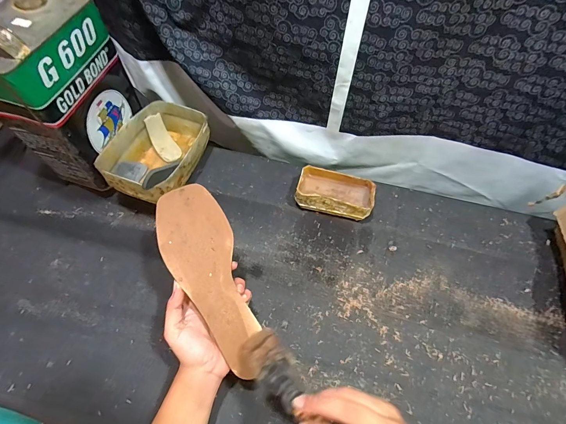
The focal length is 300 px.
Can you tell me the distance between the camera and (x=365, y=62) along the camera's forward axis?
1.789 ft

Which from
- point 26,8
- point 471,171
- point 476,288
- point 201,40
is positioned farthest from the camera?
point 471,171

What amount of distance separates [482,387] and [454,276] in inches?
6.40

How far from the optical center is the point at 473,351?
0.412 meters

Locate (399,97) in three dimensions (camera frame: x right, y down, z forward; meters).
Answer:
(0.229, -0.226, 0.596)

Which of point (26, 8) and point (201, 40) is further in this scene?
point (201, 40)

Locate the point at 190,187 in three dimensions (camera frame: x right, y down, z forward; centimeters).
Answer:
(-11.8, -3.1, 38.5)

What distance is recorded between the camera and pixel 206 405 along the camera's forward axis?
1.076 ft

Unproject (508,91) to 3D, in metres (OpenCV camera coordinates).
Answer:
(0.416, -0.222, 0.559)

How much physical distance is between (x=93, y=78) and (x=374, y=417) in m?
0.516

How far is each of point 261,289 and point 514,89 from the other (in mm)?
577

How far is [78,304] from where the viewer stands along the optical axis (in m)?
0.428

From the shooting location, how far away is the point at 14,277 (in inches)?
17.37

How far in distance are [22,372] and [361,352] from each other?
1.416 feet

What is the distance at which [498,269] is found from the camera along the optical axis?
0.493 m

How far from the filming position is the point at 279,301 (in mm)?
441

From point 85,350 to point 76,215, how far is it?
24.2cm

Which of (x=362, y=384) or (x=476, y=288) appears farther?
(x=476, y=288)

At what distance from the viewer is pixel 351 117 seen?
64.3cm

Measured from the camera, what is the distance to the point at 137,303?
432 mm

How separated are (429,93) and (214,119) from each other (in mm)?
552

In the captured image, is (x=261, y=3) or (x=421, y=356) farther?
(x=261, y=3)

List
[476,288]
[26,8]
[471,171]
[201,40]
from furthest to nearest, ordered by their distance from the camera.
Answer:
[471,171]
[201,40]
[476,288]
[26,8]
